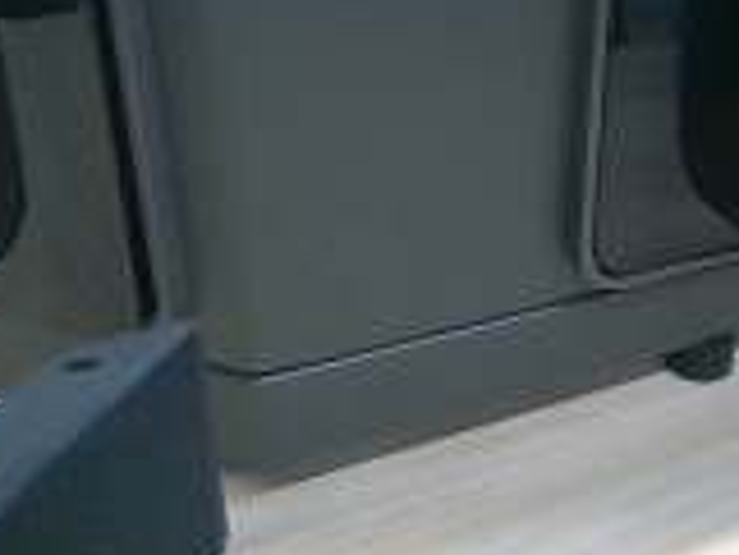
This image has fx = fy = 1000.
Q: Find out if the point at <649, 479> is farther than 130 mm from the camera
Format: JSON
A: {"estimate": true}
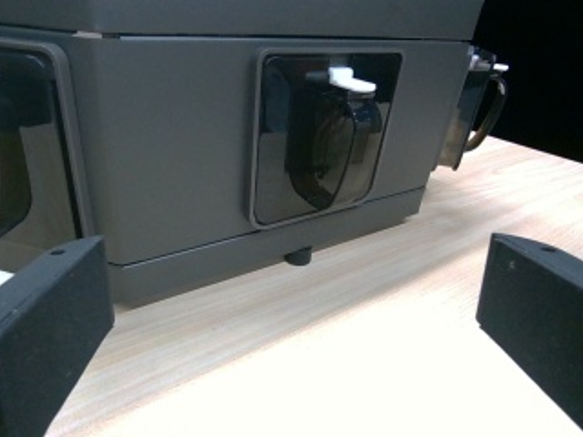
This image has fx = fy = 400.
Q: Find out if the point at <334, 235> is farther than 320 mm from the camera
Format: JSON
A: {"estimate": false}
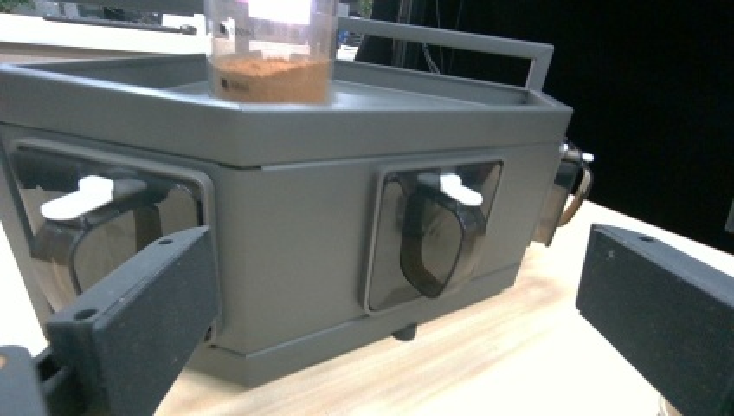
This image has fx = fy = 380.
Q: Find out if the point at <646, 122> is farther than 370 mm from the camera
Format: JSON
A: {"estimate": true}
